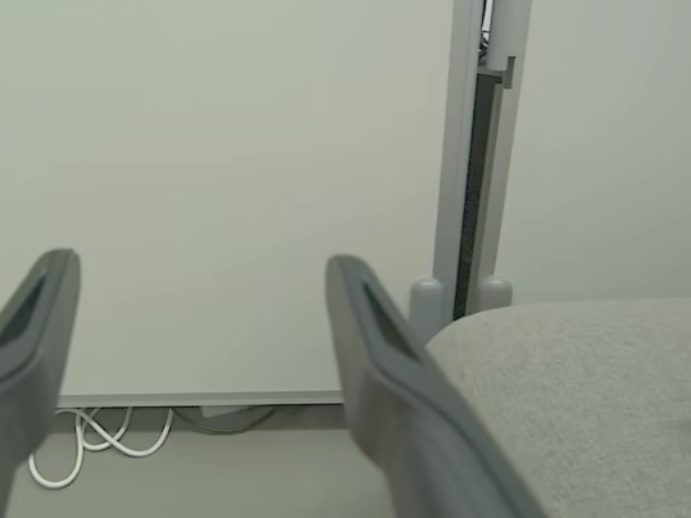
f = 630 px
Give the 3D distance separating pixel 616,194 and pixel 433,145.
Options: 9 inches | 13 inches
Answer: 9 inches
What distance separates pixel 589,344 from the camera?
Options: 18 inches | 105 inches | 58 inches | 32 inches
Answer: 18 inches
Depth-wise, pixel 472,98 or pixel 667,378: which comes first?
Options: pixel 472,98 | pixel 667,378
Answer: pixel 667,378
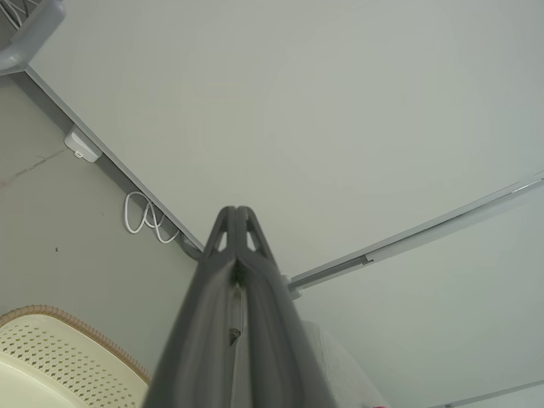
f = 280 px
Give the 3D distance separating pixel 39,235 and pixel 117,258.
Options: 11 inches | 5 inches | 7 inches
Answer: 7 inches
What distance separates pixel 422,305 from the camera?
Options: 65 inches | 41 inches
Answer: 41 inches
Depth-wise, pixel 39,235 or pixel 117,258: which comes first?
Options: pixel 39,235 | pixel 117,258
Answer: pixel 39,235
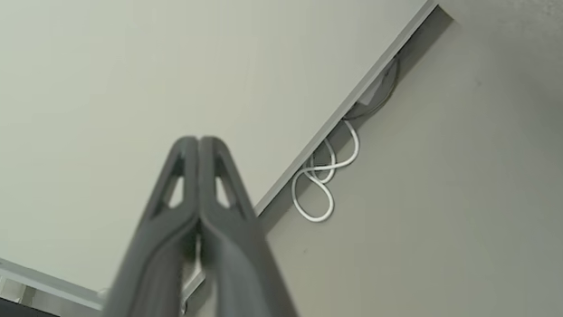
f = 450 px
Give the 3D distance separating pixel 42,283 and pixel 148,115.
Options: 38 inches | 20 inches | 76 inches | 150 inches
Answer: 20 inches
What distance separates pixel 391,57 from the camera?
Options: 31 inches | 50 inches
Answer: 31 inches
